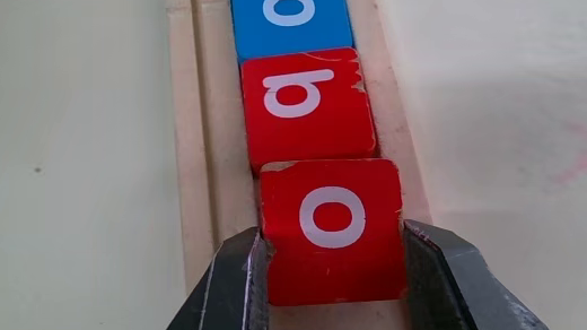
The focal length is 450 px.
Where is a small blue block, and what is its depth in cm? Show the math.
Position in the image: (289, 7)
Endpoints: (233, 16), (345, 1)
Apparent size = √((345 - 233)² + (16 - 1)²) = 113 px
Physical size ≈ 3.1 cm
Distance = focal length · physical size / apparent size = 450 · 3.1 / 113 = 12.3 cm
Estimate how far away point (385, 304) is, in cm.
10.1
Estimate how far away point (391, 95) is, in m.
0.12
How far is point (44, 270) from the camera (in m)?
0.11
